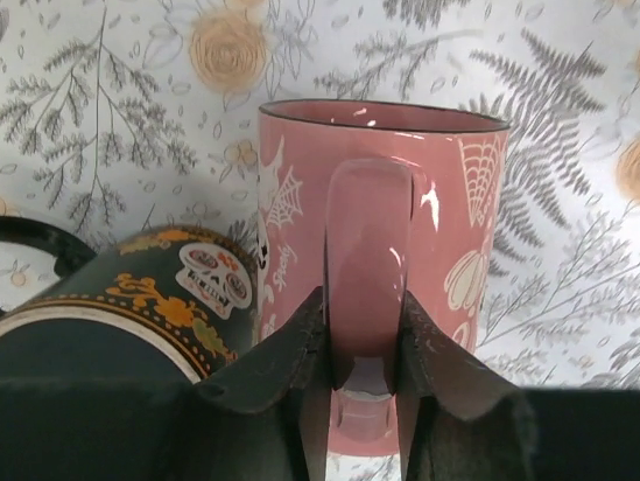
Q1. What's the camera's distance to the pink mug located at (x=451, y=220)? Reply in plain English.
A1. Close to 14.3 cm.

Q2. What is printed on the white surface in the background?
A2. Grey ferns and leafy sprigs with pale orange flowers

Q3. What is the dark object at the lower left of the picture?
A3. It is a dark mug lying on its side, with a handle and colourful decoration.

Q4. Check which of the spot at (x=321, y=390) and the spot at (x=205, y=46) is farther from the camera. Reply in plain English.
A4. Farther: the spot at (x=205, y=46)

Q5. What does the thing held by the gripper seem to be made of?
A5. It seems to be made of glazed ceramic.

